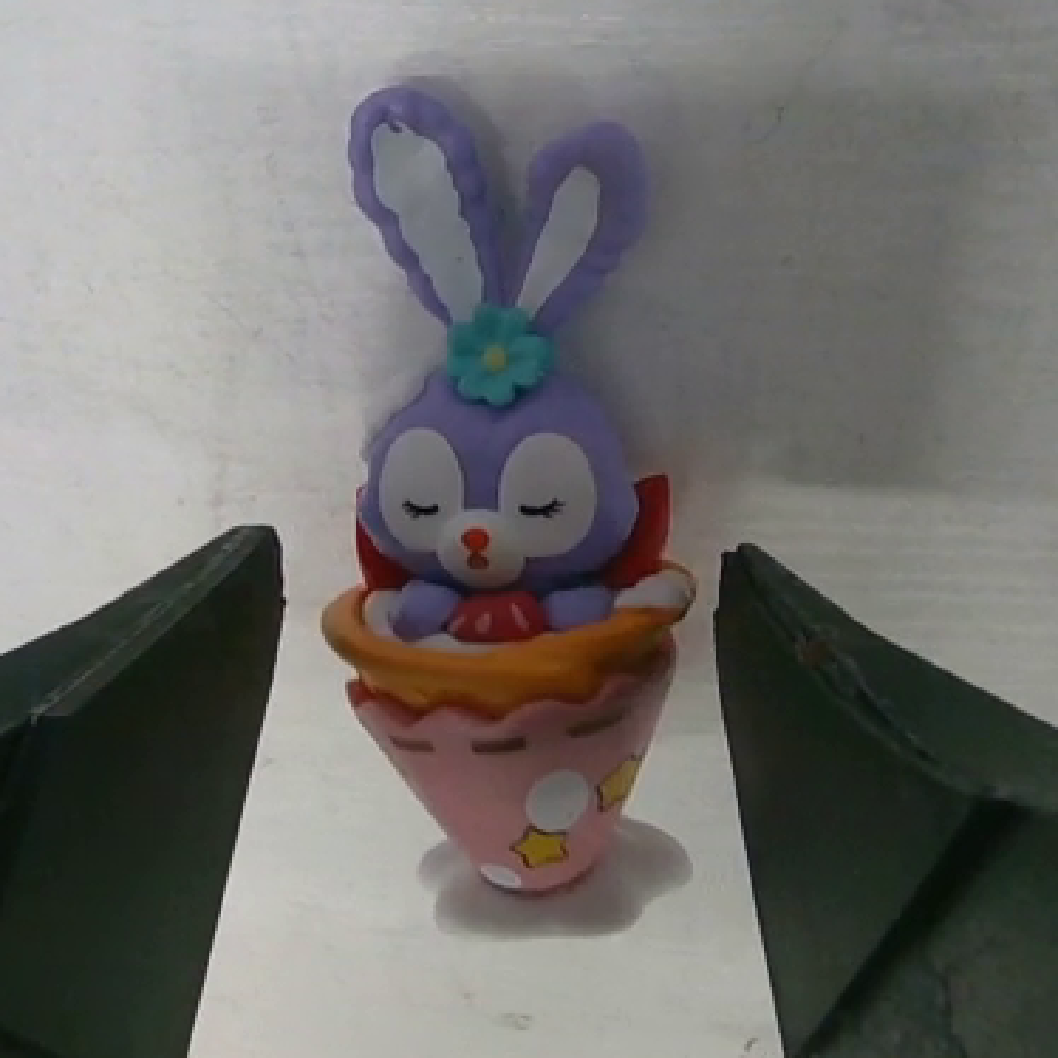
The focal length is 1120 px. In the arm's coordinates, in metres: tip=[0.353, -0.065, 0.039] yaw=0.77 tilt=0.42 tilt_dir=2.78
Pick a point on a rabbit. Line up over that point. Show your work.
Rabbit: pixel (502, 493)
Going straight down, the gripper lands at: (494, 562)
Gap right in the image ≈ 0.001 m
Gap up in the image ≈ 0.011 m
Image right, in the arm's axes = (cos(yaw), sin(yaw)) = (cos(0.77), sin(0.77)) = (0.718, 0.696)
Image up, in the arm's axes = (-sin(yaw), cos(yaw)) = (-0.696, 0.718)
Move = gap right · image right + gap up · image up = 0.001 · (0.718, 0.696) + 0.011 · (-0.696, 0.718) = (-0.007, 0.009) m
New position = tip + move = (0.353, -0.065) + (-0.007, 0.009) = (0.346, -0.056) m
Length of the move = √((-0.007)² + 0.009²) = 0.011 m
Lined up to begin with (within 0.02 m)? 0.011 < 0.02, so yes
